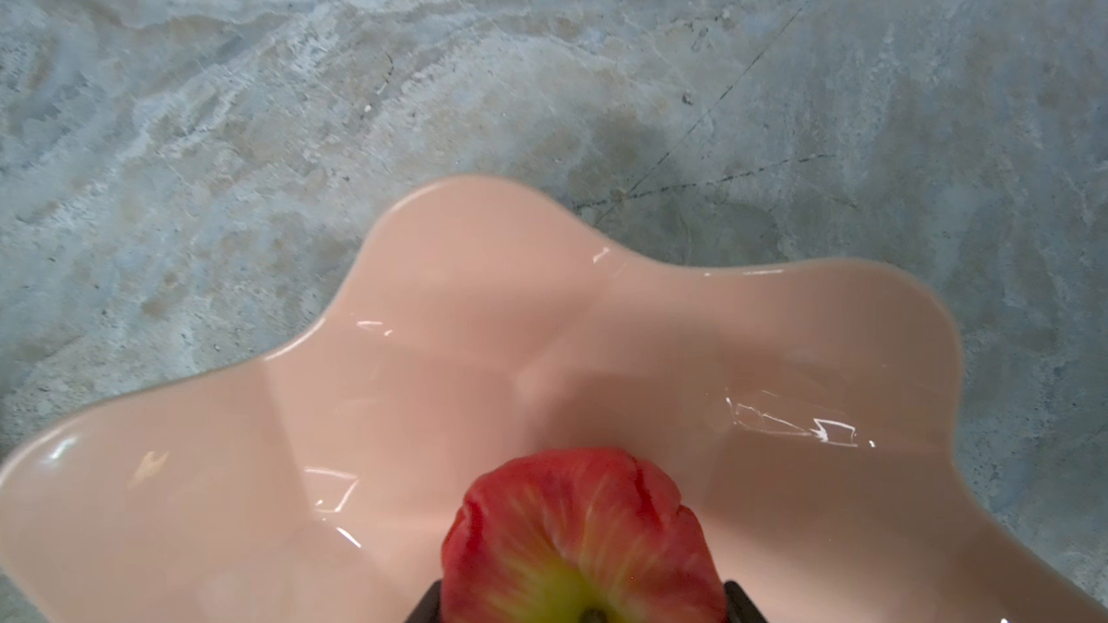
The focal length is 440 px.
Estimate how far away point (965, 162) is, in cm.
16.1
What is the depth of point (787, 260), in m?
0.159
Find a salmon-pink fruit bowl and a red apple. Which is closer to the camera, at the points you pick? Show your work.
Salmon-pink fruit bowl: pixel (218, 524), depth ≈ 10.9 cm
Red apple: pixel (586, 606), depth ≈ 7.9 cm
Depths: 7.9 < 10.9
Answer: red apple
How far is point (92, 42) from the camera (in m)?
0.156
